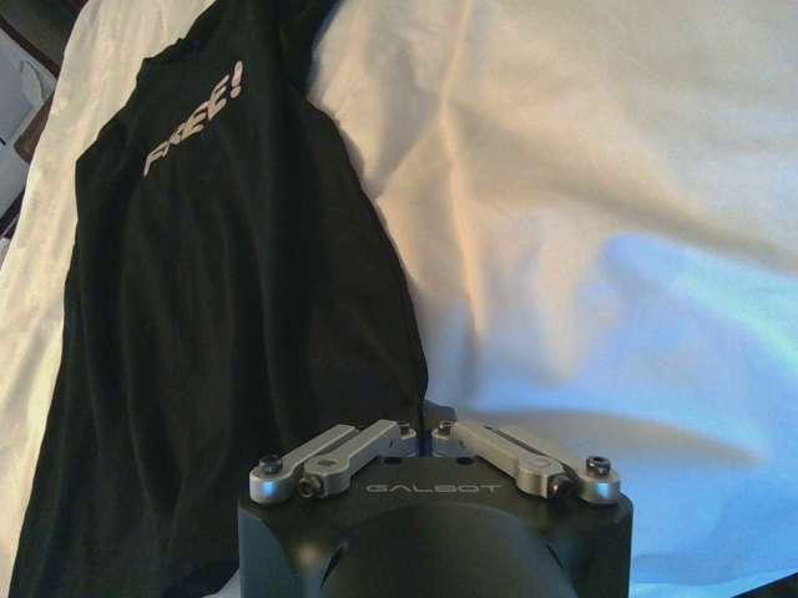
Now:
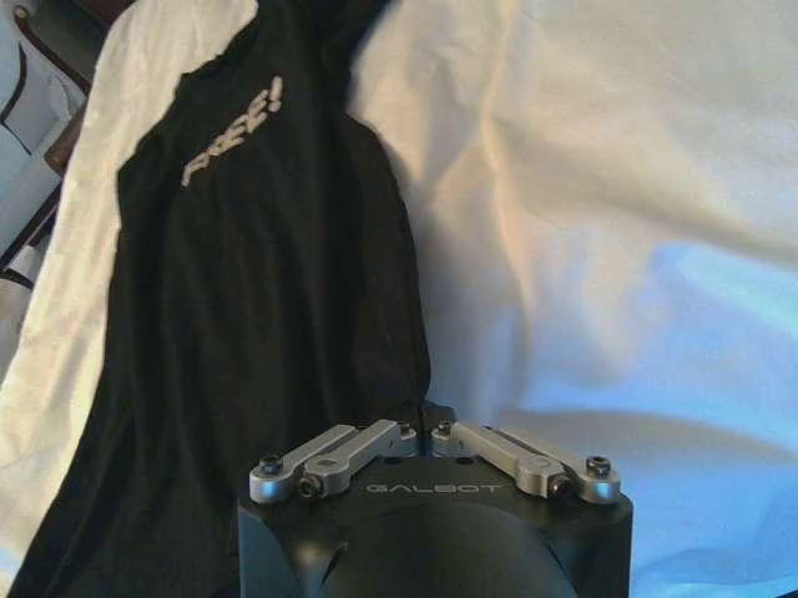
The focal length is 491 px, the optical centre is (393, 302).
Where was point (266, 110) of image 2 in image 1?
[226, 96]
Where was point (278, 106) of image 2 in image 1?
[238, 92]
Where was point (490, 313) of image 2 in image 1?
[442, 309]
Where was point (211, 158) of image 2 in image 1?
[172, 147]
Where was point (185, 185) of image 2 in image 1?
[145, 174]
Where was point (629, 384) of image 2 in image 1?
[581, 384]
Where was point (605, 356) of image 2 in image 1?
[557, 355]
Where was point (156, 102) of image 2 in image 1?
[120, 89]
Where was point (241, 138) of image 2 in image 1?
[201, 126]
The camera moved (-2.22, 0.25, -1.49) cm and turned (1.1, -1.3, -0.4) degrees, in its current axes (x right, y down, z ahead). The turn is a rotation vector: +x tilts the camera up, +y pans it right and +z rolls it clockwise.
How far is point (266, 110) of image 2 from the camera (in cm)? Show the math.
Match in image 1: (226, 96)
Lens distortion: small
Without the rotation = (226, 96) rotated by (-1.1, 1.3, 0.4) degrees = (241, 107)
Disparity in x = 241 - 266 = -25 px
Pixels from centre = 241 - 393 = -152 px
Depth = (focal length × move right - pixels from centre × move ahead) / disparity = (491 × (-2.22) - (-152) × (-1.49)) / (-25) = (-1090.02 - 226.48) / (-25) = -1316.5 / (-25) = 52.7 cm
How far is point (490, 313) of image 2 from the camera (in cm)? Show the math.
Match in image 1: (442, 309)
Lens distortion: small
Without the rotation = (442, 309) rotated by (-1.1, 1.3, 0.4) degrees = (453, 319)
Disparity in x = 453 - 490 = -37 px
Pixels from centre = 453 - 393 = 60 px
Depth = (focal length × move right - pixels from centre × move ahead) / disparity = (491 × (-2.22) - 60 × (-1.49)) / (-37) = (-1090.02 - (-89.4)) / (-37) = -1000.62 / (-37) = 27.0 cm
